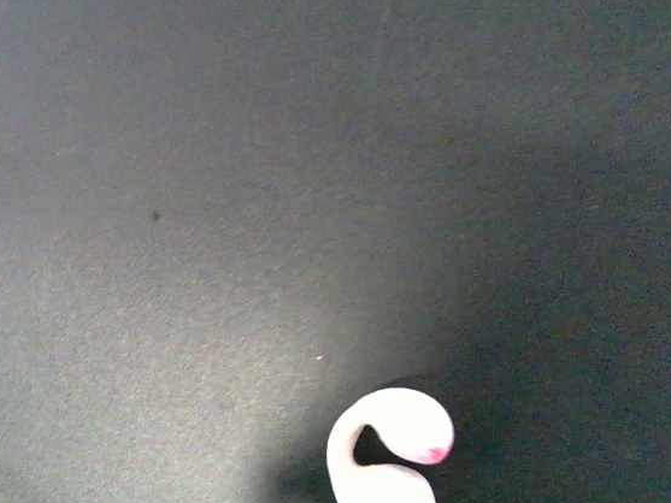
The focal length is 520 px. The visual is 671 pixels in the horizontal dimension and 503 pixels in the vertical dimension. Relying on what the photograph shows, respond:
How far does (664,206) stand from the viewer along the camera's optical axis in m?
0.091

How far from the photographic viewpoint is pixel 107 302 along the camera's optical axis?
0.127m

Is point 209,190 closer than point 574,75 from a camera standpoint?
No

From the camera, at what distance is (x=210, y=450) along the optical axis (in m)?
0.119

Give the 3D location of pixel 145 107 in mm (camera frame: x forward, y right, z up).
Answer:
(121, -46, 35)

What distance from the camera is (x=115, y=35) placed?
0.404ft

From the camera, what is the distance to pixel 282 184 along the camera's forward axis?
111 millimetres

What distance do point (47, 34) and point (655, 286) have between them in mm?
147

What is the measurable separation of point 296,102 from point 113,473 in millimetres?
104

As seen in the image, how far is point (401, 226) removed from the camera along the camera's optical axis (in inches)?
4.07

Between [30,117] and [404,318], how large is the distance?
112 mm

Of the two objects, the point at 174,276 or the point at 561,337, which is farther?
the point at 174,276

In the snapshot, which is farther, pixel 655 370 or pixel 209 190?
pixel 209 190

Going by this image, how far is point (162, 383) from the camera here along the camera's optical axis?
0.123m

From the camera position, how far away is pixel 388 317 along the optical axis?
0.344 feet

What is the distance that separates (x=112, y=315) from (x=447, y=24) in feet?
0.328

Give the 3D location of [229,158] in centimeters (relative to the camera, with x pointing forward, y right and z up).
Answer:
(11.5, -2.4, 2.1)

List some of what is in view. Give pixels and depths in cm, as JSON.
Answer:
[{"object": "hook-shaped earbud", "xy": [390, 475], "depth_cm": 10.5}]
